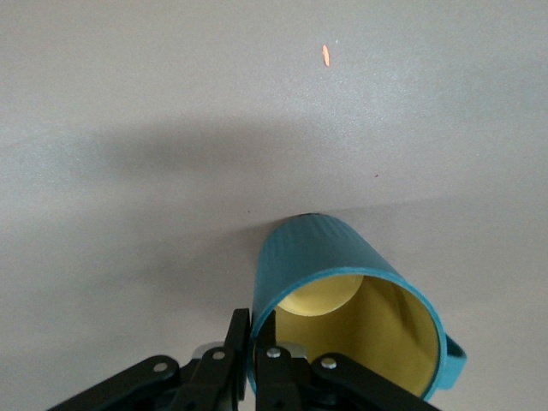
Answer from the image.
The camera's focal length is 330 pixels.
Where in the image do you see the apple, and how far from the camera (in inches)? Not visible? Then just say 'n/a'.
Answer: n/a
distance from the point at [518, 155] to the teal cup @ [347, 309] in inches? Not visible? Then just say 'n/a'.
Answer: 5.7 in
